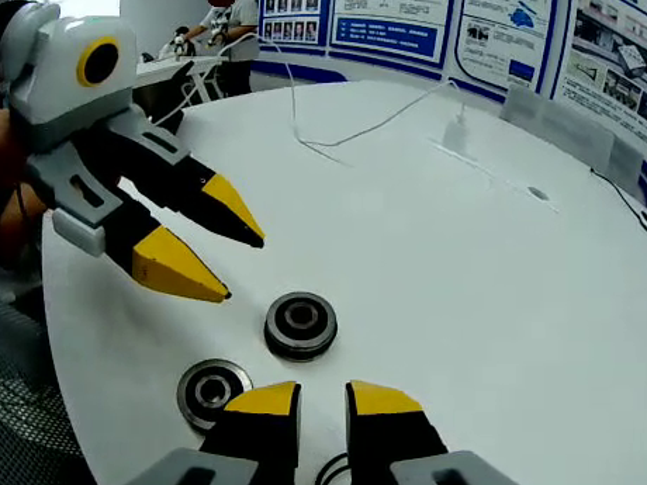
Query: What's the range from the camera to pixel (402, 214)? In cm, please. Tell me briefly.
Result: Roughly 29.8cm from the viewpoint.
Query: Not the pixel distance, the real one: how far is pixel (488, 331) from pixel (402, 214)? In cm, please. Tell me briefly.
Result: Approximately 14.9cm.
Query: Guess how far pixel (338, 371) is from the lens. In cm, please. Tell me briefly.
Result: 16.4cm or so.
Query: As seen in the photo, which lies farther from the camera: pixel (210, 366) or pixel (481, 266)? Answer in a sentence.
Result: The more distant is pixel (481, 266).
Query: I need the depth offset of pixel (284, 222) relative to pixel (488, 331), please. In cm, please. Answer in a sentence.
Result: Pixel (284, 222) is farther by 8.1cm.
